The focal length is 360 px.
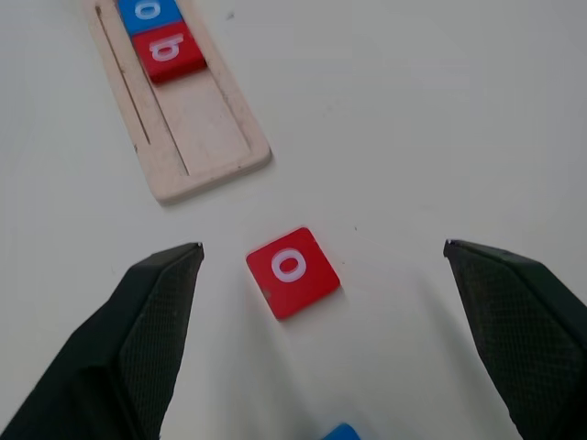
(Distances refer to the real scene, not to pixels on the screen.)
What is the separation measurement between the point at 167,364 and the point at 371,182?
129 mm

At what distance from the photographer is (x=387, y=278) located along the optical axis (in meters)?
0.15

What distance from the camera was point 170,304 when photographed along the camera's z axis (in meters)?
0.08

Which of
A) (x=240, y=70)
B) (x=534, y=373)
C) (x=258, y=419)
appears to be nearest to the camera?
(x=534, y=373)

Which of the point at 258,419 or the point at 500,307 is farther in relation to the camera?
the point at 258,419

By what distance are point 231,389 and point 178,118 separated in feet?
0.43

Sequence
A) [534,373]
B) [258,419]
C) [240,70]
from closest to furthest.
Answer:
[534,373] < [258,419] < [240,70]

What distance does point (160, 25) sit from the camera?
0.20 m

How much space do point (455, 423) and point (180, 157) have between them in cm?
16.2

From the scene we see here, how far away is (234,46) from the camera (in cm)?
20.7

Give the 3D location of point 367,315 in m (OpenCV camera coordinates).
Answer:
(0.032, 0.039, 0.148)

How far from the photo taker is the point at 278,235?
161 millimetres

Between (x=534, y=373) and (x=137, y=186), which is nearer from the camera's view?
(x=534, y=373)

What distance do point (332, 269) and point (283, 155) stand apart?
64mm

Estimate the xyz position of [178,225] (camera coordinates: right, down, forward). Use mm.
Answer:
(-50, 3, 164)

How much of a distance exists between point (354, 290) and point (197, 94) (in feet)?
0.42

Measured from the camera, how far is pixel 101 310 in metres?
0.06

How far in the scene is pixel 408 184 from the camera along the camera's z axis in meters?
0.18

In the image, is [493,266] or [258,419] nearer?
[493,266]

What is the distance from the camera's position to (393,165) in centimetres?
18.0

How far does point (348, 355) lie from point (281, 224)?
62mm

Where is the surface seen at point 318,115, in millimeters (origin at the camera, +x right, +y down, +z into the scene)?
(16, -55, 191)

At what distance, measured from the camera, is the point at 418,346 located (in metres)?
0.14
